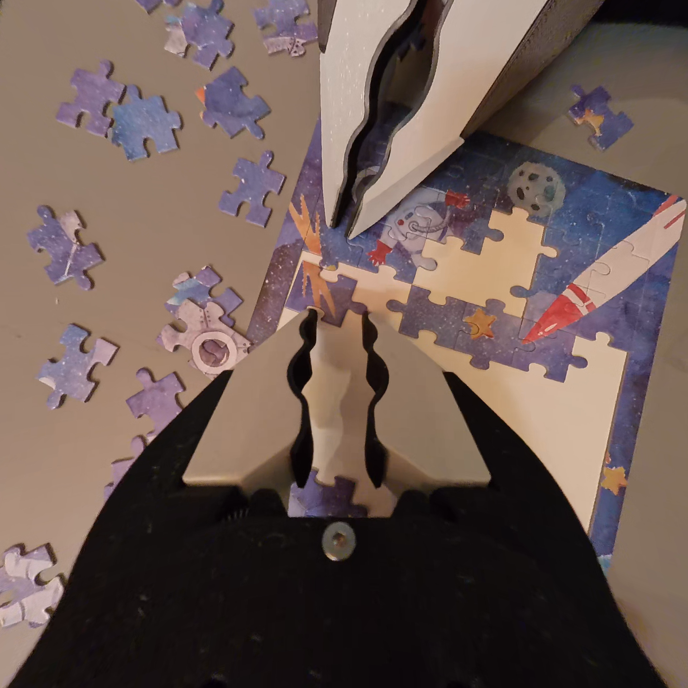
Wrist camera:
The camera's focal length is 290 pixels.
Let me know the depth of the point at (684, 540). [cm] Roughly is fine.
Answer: The camera is 15 cm from the point at (684, 540).
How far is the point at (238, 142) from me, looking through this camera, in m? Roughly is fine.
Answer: Roughly 0.16 m.
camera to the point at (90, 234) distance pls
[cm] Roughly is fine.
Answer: 15 cm or so.
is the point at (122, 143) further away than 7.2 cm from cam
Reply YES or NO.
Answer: YES
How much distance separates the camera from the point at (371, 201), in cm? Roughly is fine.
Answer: Close to 13 cm.
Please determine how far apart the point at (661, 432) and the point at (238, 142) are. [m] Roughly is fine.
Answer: 0.28 m or so.
